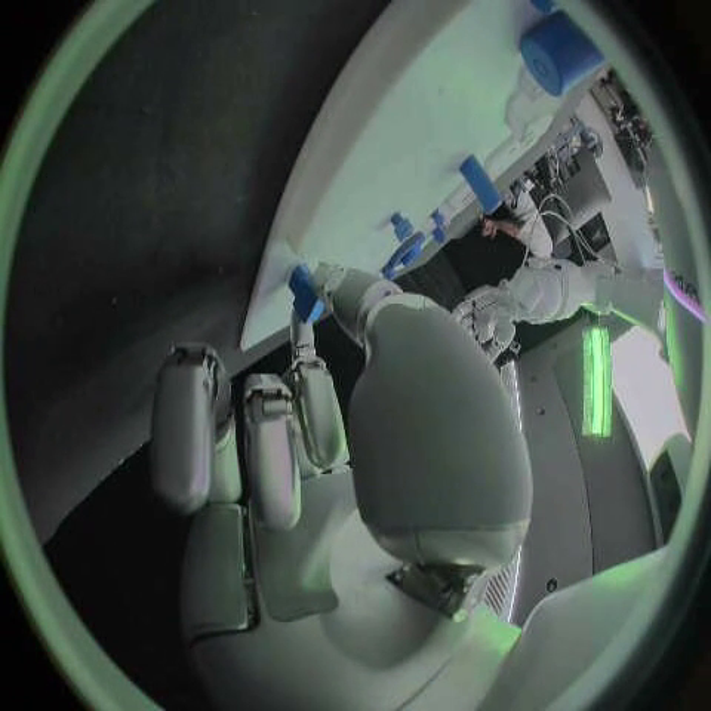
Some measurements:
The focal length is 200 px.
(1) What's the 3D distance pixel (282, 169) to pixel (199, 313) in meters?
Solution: approx. 0.078 m
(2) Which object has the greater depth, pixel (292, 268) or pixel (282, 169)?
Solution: pixel (292, 268)
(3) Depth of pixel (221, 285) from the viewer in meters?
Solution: approx. 0.093 m
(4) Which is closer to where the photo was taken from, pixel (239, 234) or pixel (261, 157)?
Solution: pixel (261, 157)
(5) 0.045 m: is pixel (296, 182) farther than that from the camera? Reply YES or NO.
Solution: YES
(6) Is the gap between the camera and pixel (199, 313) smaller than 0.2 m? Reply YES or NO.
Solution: YES
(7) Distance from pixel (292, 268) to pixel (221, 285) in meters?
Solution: approx. 0.046 m
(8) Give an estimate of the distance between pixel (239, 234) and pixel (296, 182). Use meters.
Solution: approx. 0.032 m
